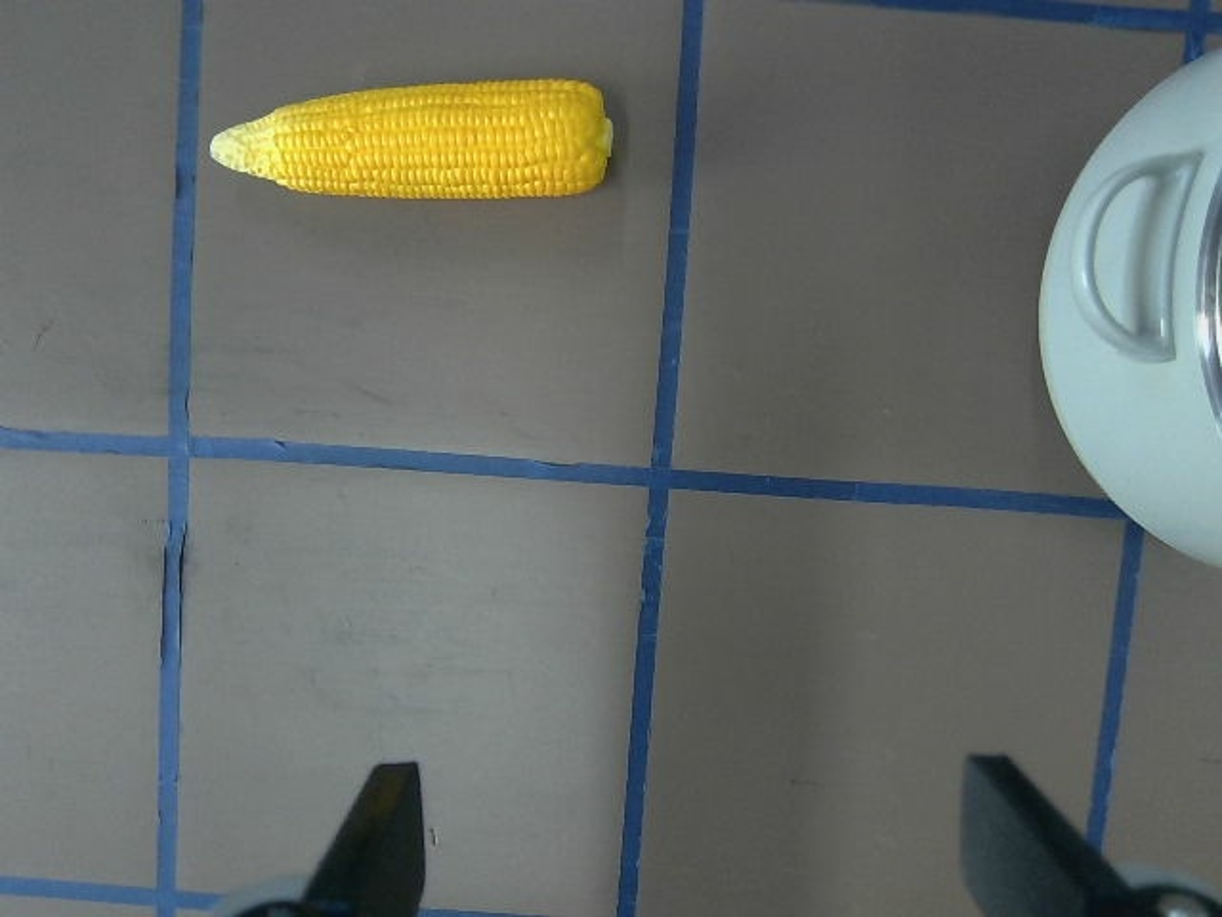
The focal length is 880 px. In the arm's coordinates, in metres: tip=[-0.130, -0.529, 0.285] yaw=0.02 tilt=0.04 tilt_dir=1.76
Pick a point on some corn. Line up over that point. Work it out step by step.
Corn: pixel (422, 140)
Spot straight below the gripper: (645, 536)
Error right in the image ≈ -0.095 m
Error up in the image ≈ 0.182 m
Image right, in the arm's axes = (cos(yaw), sin(yaw)) = (cos(0.02), sin(0.02)) = (1.000, 0.020)
Image up, in the arm's axes = (-sin(yaw), cos(yaw)) = (-0.020, 1.000)
Move = error right × image right + error up × image up = -0.095 × (1.000, 0.020) + 0.182 × (-0.020, 1.000) = (-0.099, 0.180) m
Target = tip + move = (-0.130, -0.529) + (-0.099, 0.180) = (-0.229, -0.349) m
Distance to move = √((-0.099)² + 0.180²) = 0.205 m
Lined up to begin with (within 0.02 m)? 0.205 ≥ 0.02, so no
